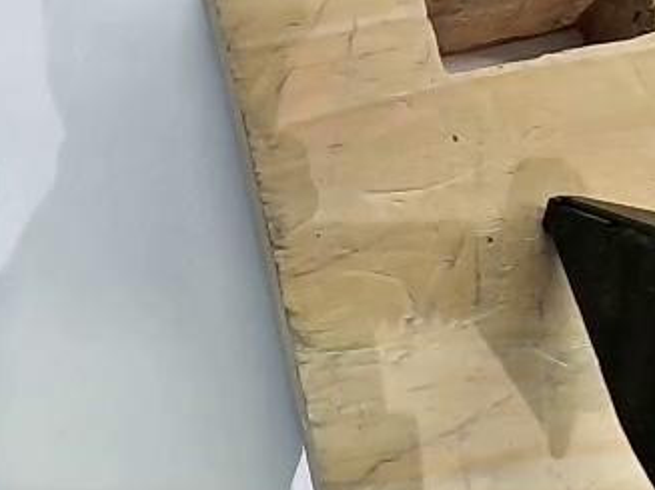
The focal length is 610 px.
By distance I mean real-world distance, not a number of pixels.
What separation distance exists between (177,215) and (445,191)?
2.17 inches

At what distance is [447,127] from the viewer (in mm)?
107

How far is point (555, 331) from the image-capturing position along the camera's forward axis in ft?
0.34

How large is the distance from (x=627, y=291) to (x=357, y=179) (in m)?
0.04

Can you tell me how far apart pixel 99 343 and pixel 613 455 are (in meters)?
0.09

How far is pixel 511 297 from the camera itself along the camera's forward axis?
4.11 inches

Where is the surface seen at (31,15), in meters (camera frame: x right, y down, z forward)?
(-0.067, -0.053, 0.127)

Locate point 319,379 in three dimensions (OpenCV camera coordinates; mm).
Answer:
(-2, 21, 98)

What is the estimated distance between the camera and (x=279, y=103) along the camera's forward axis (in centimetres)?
10.4

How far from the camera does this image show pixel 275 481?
0.12 meters

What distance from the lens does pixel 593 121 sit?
0.11m

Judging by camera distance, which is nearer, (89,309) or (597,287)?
(597,287)

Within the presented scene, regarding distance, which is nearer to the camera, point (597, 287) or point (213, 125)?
point (597, 287)

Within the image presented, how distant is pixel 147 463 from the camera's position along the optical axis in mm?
119

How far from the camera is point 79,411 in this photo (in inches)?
4.67

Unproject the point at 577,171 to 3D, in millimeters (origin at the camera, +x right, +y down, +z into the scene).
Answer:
(42, -13, 110)

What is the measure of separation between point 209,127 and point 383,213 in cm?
4.7

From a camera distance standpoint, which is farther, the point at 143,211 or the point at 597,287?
the point at 143,211

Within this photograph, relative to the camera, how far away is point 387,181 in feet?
0.34

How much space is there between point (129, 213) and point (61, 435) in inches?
1.81
